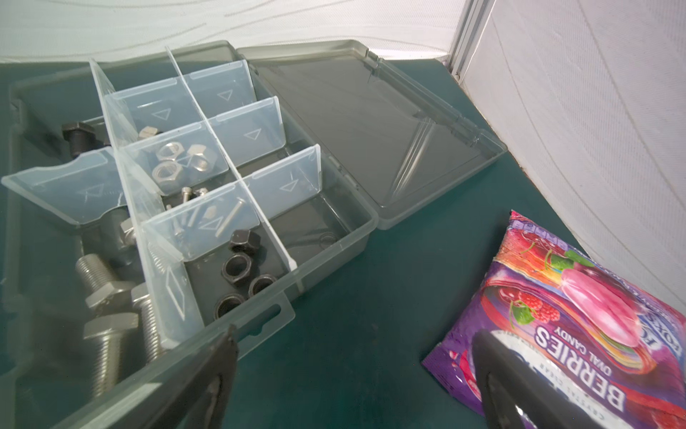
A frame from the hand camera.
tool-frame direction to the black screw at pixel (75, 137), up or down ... up
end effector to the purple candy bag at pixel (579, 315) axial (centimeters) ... 5.1
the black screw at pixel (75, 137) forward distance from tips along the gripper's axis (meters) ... 0.179
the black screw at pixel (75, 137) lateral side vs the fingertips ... left
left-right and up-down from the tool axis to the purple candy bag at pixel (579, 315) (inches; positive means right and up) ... +6.1, -1.8
